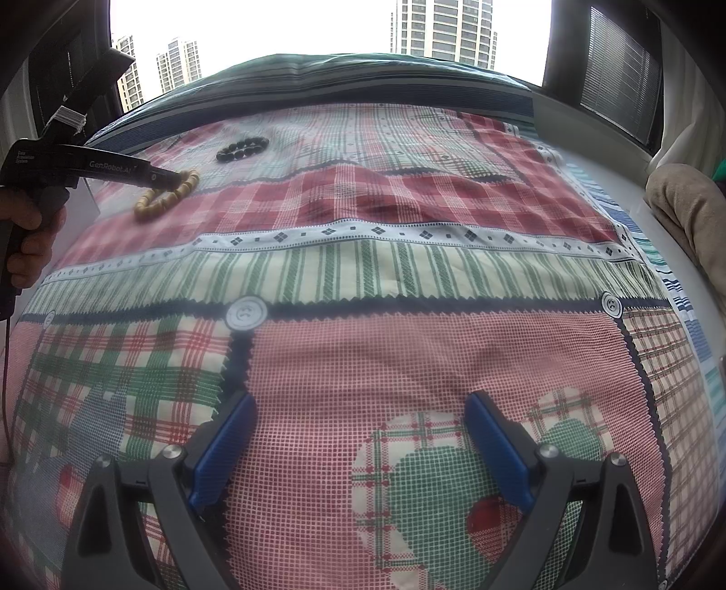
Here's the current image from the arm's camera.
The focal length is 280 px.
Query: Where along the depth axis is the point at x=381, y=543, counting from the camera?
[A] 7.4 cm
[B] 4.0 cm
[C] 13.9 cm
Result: A
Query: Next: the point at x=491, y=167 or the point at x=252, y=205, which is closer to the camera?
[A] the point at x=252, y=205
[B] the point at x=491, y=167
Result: A
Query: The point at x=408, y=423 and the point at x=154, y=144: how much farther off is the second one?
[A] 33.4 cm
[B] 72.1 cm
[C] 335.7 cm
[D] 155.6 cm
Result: A
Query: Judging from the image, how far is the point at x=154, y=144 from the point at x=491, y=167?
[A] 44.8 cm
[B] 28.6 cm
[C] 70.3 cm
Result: C
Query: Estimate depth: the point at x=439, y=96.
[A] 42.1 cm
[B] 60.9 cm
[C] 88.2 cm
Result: A
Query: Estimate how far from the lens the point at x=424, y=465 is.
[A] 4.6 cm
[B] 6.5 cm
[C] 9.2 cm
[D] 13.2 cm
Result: C
